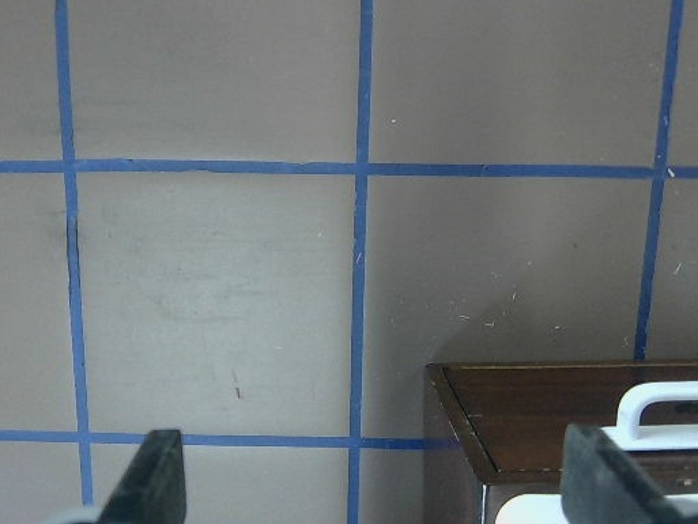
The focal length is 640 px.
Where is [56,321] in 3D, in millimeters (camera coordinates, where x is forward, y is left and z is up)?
(532, 249, -51)

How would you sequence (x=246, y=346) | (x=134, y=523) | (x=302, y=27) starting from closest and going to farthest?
(x=134, y=523), (x=302, y=27), (x=246, y=346)

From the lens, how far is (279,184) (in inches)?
20.42

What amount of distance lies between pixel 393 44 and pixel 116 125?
231 mm

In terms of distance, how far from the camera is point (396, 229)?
1.724 ft

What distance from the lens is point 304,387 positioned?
1.781 feet

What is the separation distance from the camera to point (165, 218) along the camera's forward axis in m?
0.52

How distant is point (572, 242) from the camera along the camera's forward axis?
52.8 centimetres

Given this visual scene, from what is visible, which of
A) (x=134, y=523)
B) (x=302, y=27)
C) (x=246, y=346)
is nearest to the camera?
(x=134, y=523)

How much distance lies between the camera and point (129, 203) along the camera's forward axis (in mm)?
519

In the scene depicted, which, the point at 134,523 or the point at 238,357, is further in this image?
the point at 238,357

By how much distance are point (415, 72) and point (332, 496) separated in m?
0.37

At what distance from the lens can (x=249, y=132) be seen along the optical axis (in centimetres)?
51.3

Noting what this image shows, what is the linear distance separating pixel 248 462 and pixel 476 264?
0.857 feet

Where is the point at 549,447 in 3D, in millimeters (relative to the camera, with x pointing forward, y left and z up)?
(384, -120, -112)

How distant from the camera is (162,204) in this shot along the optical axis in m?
0.52

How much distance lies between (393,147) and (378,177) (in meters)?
0.03

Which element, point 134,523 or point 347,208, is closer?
point 134,523

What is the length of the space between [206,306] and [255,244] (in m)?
0.07

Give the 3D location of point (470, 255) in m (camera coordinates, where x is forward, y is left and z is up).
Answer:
(0.529, -0.100, 0.005)

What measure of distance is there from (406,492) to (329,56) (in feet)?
1.23

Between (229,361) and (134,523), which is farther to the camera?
(229,361)

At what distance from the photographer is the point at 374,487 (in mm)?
557
